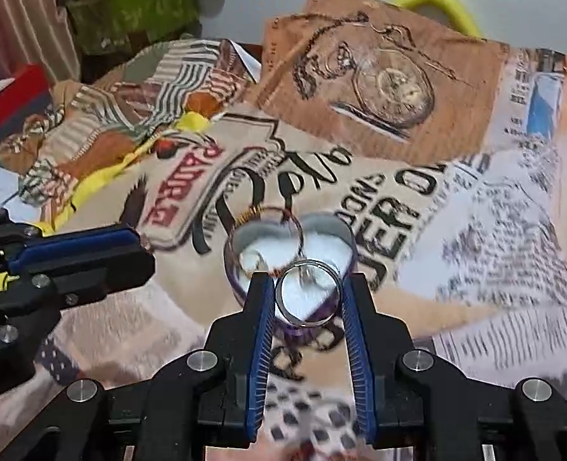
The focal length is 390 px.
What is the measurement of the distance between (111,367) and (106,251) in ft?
0.51

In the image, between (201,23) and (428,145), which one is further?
(201,23)

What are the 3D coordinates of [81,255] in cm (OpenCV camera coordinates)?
(-8.0, 1.1, 14.1)

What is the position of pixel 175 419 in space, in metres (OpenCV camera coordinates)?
(-0.020, 0.036, 0.065)

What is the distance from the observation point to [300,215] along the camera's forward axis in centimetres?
34.5

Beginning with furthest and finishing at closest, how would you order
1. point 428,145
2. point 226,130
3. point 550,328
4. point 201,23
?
point 201,23
point 226,130
point 428,145
point 550,328

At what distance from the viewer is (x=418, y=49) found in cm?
57.4

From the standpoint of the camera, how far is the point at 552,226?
315 mm

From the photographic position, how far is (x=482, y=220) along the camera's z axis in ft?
1.06

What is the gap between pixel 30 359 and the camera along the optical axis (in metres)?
0.10

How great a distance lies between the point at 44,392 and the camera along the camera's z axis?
0.798ft

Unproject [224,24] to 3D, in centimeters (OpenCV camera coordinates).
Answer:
(-28.5, -94.1, 161.9)

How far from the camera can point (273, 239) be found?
0.32 m

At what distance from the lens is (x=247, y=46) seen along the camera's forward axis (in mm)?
927

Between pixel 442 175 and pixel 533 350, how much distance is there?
0.20 meters

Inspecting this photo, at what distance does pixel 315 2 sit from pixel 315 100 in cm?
29.7

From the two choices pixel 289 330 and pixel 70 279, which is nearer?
pixel 70 279

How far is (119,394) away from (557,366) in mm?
261

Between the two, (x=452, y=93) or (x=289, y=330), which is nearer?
(x=289, y=330)

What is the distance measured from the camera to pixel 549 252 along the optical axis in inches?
11.06

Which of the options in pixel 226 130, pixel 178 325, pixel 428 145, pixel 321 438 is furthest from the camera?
pixel 226 130

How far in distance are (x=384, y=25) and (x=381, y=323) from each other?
0.61 metres

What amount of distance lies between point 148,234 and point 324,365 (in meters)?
0.19
